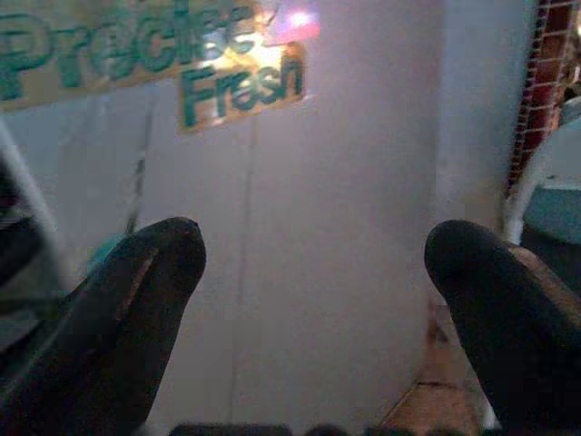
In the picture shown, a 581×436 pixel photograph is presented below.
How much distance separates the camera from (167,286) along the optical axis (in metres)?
0.079

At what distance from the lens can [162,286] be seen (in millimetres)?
76

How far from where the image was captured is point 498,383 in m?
0.073

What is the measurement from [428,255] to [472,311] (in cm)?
2.4

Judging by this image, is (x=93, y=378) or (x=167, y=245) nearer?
(x=93, y=378)

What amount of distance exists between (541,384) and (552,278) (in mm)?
19

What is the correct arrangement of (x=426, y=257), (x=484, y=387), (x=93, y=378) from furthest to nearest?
(x=426, y=257) > (x=484, y=387) > (x=93, y=378)

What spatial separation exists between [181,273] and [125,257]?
0.058 feet

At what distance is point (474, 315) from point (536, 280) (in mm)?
18

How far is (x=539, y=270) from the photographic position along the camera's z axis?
0.070 meters

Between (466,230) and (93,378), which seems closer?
(93,378)

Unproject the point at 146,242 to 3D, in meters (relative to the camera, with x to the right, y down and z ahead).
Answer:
(-0.031, 0.005, 0.078)

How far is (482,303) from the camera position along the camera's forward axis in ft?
0.256

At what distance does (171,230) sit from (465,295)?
0.071 meters

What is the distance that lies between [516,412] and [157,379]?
0.071 metres

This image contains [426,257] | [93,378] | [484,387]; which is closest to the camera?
[93,378]

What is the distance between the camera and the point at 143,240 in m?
0.079

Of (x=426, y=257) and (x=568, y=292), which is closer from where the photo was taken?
(x=568, y=292)

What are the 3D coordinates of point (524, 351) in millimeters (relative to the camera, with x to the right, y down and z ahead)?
(41, 23, 65)

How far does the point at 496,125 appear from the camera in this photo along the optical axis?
0.846m

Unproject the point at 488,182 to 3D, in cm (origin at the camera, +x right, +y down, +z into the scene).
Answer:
(46.6, -8.8, 86.4)

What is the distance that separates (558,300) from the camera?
63 millimetres

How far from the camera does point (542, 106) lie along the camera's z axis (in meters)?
0.863
